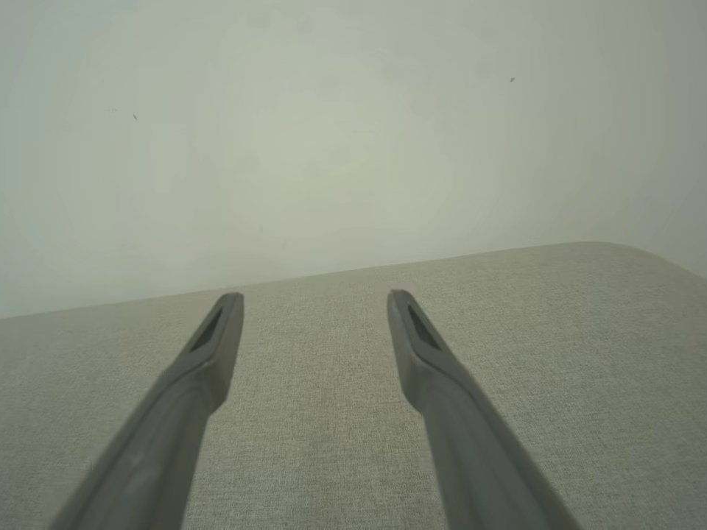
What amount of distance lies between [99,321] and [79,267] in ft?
0.965

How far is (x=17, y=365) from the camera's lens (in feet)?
1.177

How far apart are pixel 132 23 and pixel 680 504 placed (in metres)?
0.769

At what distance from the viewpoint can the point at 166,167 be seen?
593 mm

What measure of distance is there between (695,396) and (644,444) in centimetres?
6.3

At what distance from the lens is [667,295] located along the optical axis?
0.349 metres

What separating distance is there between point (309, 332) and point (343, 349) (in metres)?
0.047

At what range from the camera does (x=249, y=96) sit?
56.1cm

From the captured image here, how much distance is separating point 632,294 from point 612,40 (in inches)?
16.05

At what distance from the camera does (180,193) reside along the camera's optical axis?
609mm

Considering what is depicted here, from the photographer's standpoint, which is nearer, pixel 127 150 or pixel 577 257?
pixel 577 257

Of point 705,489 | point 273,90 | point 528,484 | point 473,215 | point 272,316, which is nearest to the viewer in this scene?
point 528,484

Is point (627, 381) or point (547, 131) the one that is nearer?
point (627, 381)

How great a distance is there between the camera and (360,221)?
0.631m

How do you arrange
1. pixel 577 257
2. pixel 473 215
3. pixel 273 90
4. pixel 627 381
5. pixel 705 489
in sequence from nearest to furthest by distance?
pixel 705 489 < pixel 627 381 < pixel 577 257 < pixel 273 90 < pixel 473 215

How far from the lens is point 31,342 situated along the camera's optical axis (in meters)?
0.405

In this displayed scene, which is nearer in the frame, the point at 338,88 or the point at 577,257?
the point at 577,257

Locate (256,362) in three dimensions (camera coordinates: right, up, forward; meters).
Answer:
(-0.085, -0.086, 0.308)

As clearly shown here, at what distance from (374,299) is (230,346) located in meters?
0.304

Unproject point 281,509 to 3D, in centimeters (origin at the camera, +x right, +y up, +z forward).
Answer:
(-4.1, -14.0, 19.2)

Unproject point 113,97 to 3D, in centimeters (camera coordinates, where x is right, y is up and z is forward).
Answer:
(-37.7, 26.5, 55.5)

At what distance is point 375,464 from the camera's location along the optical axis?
21.0 cm

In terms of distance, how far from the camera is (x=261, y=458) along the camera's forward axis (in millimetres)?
221
